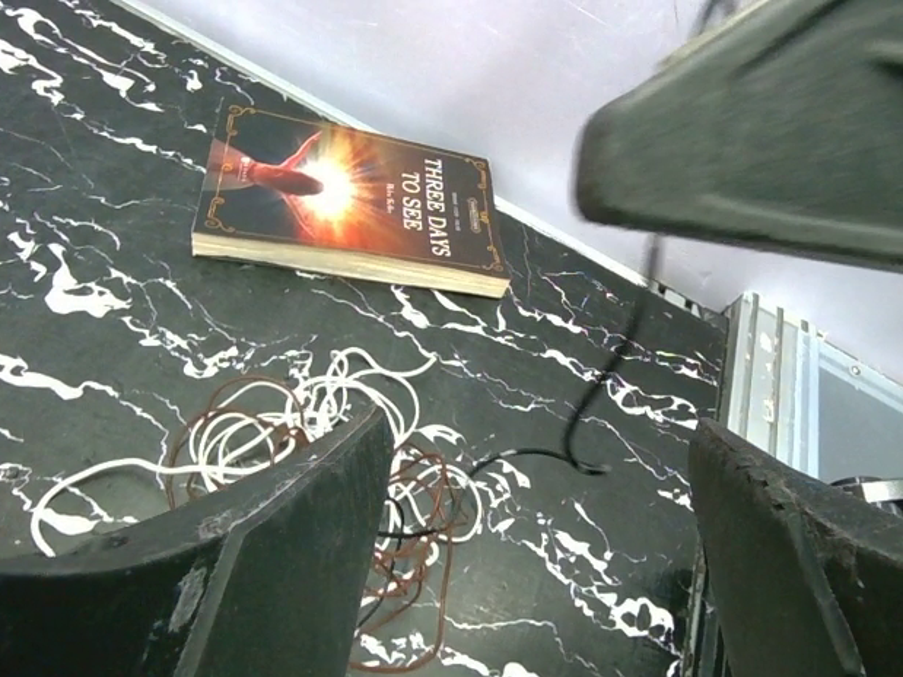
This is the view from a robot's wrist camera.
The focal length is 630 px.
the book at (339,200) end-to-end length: 21 centimeters
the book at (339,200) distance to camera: 45 centimeters
